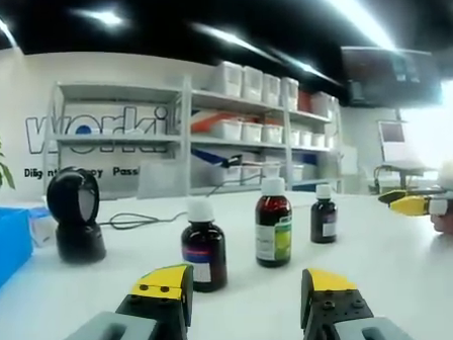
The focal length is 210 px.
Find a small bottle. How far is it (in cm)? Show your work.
Location: (272, 205)
Edge pixels: (256, 222), (290, 222)
Size in pixels = 290 - 256 = 34 px
True size ~ 4.4 cm
Depth = focal length * true size / size in pixels = 210 * 4.4 / 34 = 27.2 cm
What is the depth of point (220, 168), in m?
2.454
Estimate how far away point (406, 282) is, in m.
0.161
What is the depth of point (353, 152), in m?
3.402
